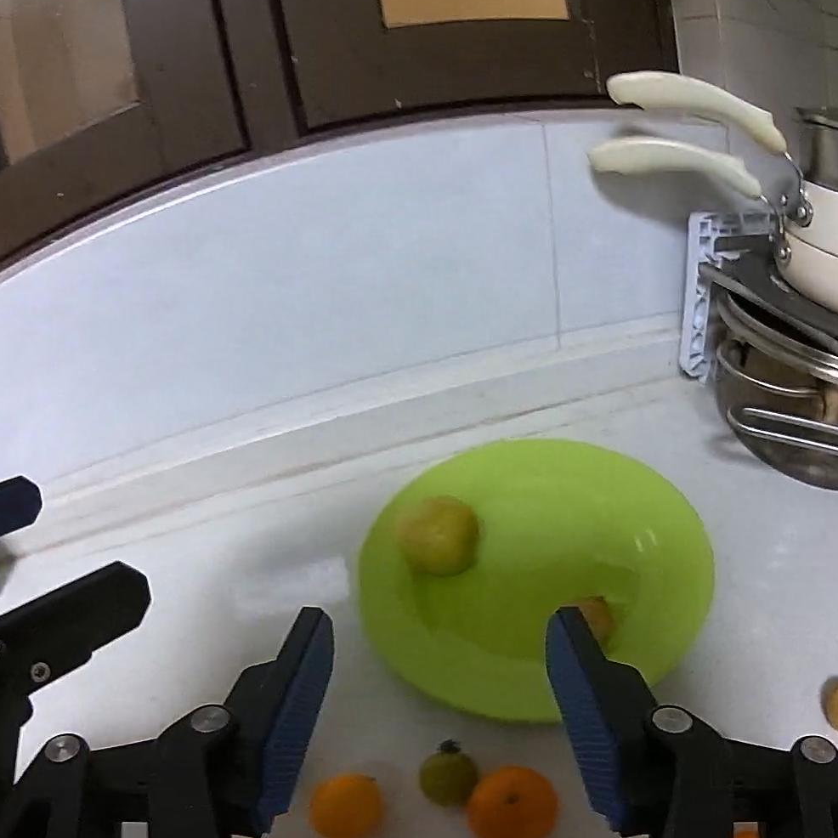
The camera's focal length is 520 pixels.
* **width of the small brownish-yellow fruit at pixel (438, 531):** 0.05 m
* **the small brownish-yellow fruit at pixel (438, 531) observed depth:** 0.31 m
